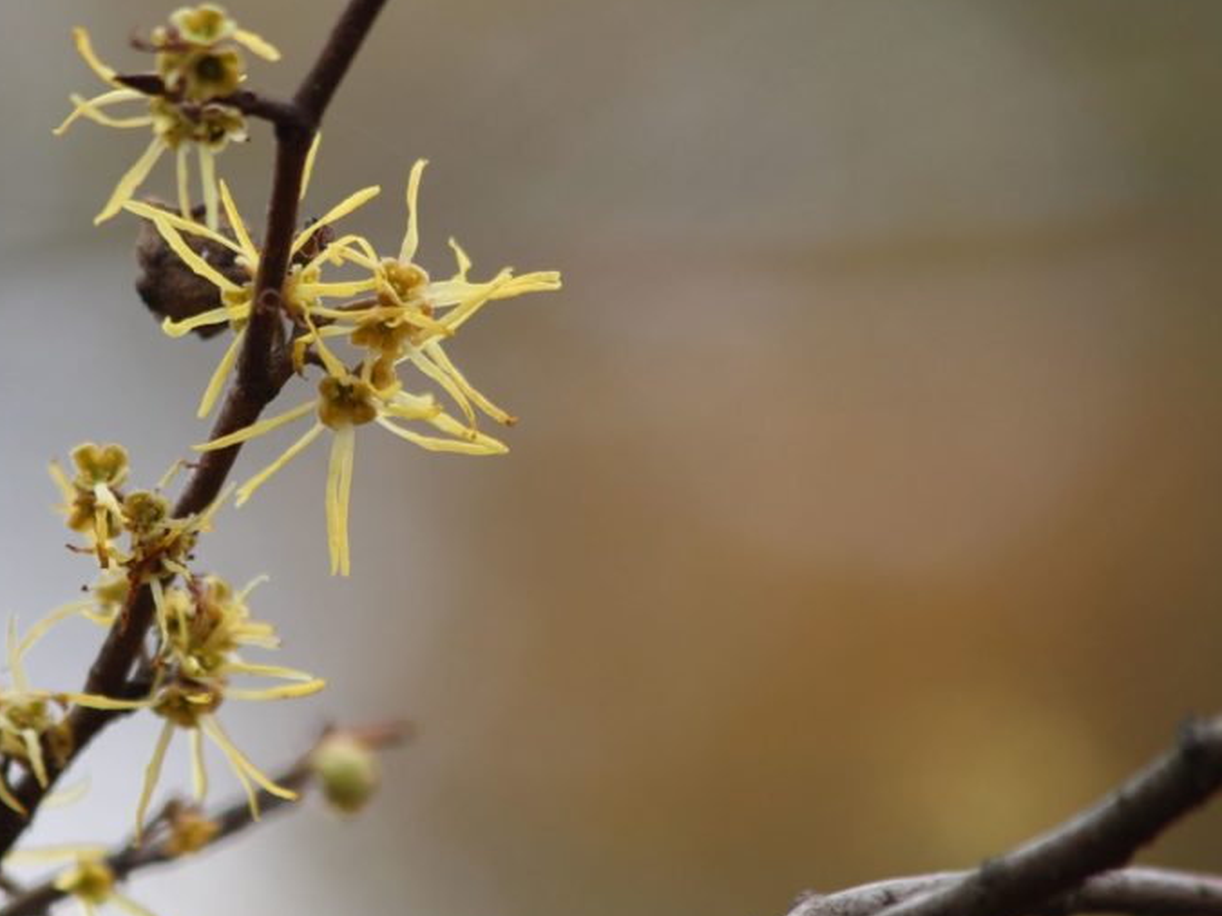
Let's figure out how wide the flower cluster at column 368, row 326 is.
~3.8 cm

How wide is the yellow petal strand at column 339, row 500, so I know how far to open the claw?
~0.2 cm

